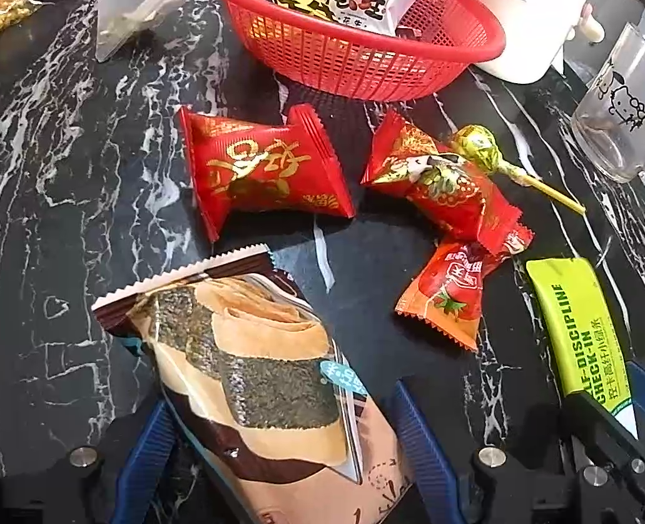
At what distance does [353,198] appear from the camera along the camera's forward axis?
16.9 centimetres

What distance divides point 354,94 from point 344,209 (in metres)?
0.072

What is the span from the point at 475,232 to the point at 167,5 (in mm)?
211

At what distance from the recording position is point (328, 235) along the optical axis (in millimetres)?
157

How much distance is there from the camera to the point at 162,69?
0.627ft

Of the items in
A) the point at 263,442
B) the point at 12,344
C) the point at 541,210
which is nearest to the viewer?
the point at 263,442

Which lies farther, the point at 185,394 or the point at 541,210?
the point at 541,210

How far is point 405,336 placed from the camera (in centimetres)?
14.3

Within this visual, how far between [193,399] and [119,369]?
0.046 metres

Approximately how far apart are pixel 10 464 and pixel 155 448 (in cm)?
7.3

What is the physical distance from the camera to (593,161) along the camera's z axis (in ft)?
0.777

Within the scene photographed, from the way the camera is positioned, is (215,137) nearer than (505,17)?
Yes

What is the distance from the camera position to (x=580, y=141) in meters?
0.240

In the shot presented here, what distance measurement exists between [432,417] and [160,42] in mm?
253

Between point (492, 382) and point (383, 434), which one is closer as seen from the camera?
point (383, 434)

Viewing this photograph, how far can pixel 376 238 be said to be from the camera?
0.530 ft

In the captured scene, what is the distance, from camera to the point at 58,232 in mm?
133

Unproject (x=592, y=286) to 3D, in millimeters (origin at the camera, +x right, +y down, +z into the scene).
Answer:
(144, 11, 166)

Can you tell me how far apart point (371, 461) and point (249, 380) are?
0.131 ft

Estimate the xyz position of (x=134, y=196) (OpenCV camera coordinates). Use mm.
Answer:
(-79, -29, 148)

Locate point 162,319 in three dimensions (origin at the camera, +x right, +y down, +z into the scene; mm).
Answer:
(-43, 16, 97)

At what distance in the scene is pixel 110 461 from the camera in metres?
0.066

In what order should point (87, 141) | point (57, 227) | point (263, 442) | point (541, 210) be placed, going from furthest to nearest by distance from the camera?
point (541, 210) > point (87, 141) > point (57, 227) > point (263, 442)
